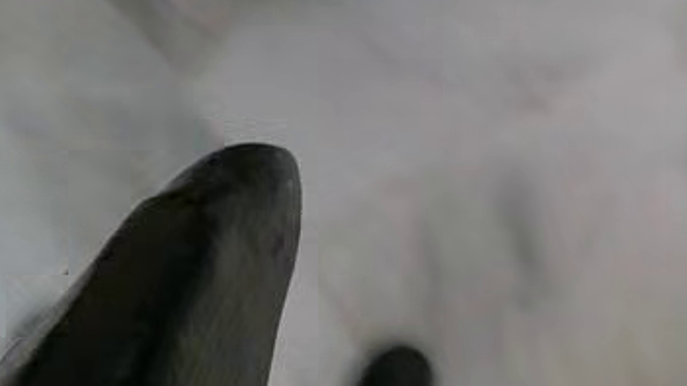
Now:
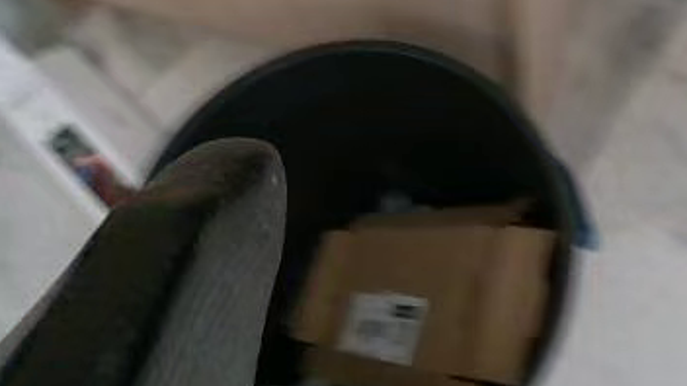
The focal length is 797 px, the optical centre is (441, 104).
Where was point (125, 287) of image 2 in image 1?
on the gripper
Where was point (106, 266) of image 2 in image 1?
on the gripper
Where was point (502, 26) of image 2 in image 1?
out of view
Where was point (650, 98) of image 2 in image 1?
out of view
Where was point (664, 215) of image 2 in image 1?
out of view
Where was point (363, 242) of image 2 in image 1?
out of view
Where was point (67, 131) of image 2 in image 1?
out of view
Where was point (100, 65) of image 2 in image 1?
out of view
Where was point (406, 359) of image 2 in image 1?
out of view
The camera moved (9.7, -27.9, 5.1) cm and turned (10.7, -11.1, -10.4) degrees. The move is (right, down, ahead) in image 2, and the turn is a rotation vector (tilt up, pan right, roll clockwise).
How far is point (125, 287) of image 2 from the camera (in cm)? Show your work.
In image 1: it moves with the camera, so can't triangulate
Estimated depth ~ 6.4 cm
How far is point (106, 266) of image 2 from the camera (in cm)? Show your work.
In image 1: it moves with the camera, so can't triangulate
Estimated depth ~ 6.7 cm
